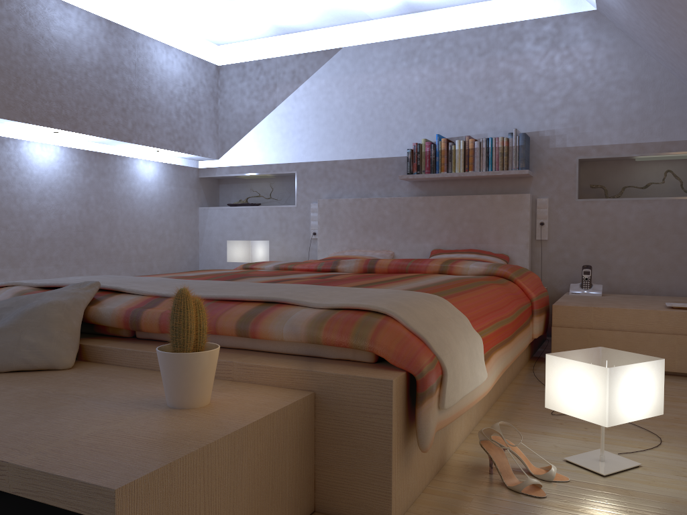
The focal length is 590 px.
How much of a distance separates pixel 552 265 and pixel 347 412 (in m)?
3.04

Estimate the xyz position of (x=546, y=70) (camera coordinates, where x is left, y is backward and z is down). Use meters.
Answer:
(-1.40, -4.10, -1.29)

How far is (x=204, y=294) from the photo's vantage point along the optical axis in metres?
1.93

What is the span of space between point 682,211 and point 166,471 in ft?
12.3

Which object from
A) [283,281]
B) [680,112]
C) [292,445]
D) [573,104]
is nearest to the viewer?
[292,445]

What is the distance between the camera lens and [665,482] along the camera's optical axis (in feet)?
5.55

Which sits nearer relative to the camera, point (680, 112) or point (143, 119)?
point (680, 112)

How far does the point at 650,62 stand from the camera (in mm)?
3820

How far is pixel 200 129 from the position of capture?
5087 mm

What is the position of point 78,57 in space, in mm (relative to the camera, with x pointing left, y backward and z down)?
(1759, -3953, -1331)

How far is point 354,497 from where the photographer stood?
4.76 feet

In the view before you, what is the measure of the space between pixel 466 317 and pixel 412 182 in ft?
8.75

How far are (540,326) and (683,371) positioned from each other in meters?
0.70

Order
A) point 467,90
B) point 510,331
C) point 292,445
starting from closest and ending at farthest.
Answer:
point 292,445
point 510,331
point 467,90

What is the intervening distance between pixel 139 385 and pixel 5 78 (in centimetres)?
279

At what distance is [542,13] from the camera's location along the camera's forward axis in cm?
409

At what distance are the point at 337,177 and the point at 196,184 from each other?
4.61ft

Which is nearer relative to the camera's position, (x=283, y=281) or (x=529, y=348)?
(x=283, y=281)

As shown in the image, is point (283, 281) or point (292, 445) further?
point (283, 281)

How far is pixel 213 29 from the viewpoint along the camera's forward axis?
4.87m

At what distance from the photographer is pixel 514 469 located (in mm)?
1783

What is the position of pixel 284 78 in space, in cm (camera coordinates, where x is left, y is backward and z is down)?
(50, -500, -150)

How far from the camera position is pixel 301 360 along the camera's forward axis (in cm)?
161
